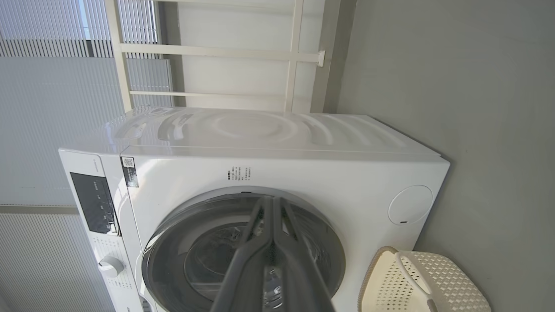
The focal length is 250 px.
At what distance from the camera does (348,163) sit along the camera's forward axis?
1.617ft

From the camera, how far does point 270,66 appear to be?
1188 millimetres

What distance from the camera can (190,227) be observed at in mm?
483

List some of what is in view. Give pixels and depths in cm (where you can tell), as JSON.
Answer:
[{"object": "white rack", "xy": [226, 49]}, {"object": "control panel", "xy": [93, 202], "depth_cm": 46.8}]

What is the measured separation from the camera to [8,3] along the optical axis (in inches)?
38.19

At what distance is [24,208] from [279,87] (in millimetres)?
1661

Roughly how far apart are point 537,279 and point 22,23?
1865mm

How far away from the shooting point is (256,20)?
1103mm

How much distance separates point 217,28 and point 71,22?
65.8cm

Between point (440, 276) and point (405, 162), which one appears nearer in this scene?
point (440, 276)

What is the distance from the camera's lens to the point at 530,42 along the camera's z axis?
398 mm

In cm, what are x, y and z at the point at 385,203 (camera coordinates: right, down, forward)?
(23.9, 10.7, 55.2)

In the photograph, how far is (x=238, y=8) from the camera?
1.074m

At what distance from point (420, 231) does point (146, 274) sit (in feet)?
2.072

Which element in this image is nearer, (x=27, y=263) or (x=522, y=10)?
(x=522, y=10)

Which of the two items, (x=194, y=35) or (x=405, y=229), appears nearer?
(x=405, y=229)

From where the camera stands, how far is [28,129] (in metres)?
1.176

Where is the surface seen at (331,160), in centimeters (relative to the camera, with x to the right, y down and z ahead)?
(10.8, 1.0, 48.9)
